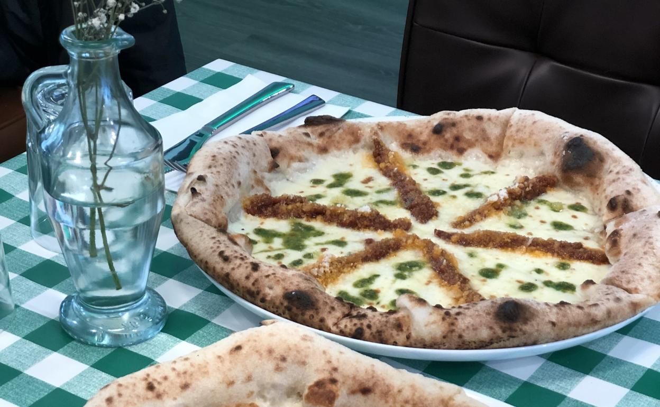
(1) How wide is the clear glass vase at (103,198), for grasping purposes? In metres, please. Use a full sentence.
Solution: In reality, the clear glass vase at (103,198) is 0.068 m wide.
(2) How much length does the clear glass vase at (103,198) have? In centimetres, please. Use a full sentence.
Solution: The estimate for the length of the clear glass vase at (103,198) is 18.7 cm.
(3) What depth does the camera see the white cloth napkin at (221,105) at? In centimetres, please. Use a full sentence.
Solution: Seen from the camera, the white cloth napkin at (221,105) lies at a depth of 111.0 cm.
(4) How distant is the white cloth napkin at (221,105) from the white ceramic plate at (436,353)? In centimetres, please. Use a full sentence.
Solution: The distance of the white ceramic plate at (436,353) from the white cloth napkin at (221,105) is about 42.4 cm.
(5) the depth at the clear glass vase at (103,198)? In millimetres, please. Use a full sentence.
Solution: From the lens, the clear glass vase at (103,198) is about 746 mm away.
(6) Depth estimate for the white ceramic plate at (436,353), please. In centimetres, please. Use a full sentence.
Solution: Along the camera's viewing axis, the white ceramic plate at (436,353) is 75.4 cm out.
